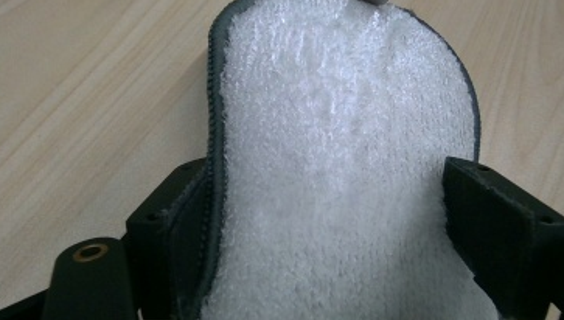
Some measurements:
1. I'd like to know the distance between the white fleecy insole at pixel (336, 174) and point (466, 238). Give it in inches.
Roughly 1.5 in.
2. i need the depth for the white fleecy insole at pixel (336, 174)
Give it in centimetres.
Roughly 9.3 cm.
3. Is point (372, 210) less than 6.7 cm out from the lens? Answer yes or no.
No.
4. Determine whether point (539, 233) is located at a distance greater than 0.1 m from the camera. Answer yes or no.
No.
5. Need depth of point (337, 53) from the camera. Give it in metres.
Roughly 0.110 m.
